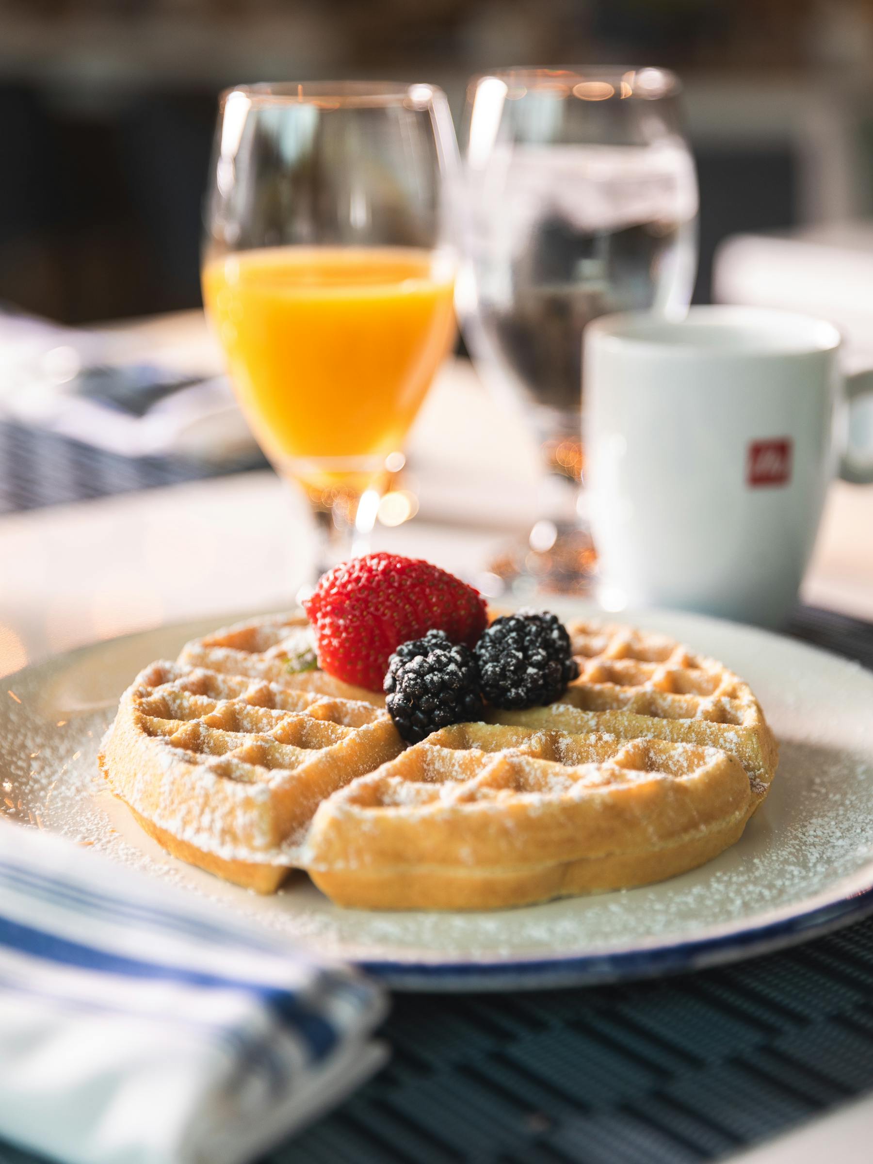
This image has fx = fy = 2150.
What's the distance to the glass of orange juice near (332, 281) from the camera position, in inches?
26.3 inches

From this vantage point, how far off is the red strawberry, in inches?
20.4 inches

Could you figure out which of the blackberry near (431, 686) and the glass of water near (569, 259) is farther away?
the glass of water

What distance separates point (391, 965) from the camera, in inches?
16.0 inches

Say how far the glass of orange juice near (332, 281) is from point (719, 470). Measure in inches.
5.3 inches

